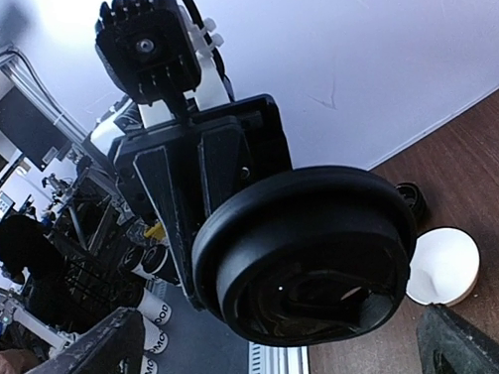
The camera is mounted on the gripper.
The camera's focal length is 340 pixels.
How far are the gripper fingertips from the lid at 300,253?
about 1.0 in
